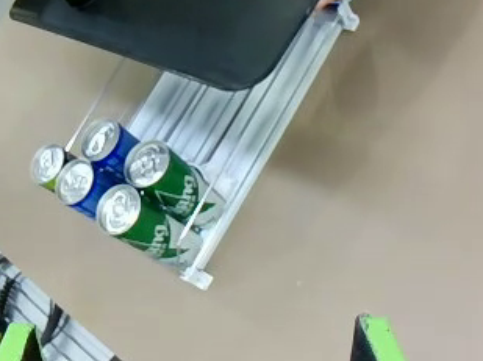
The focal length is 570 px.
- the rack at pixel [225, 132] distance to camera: 70.0cm
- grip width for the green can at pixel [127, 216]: 4.4cm
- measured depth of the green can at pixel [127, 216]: 54.0cm
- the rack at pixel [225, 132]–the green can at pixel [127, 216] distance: 20.7cm
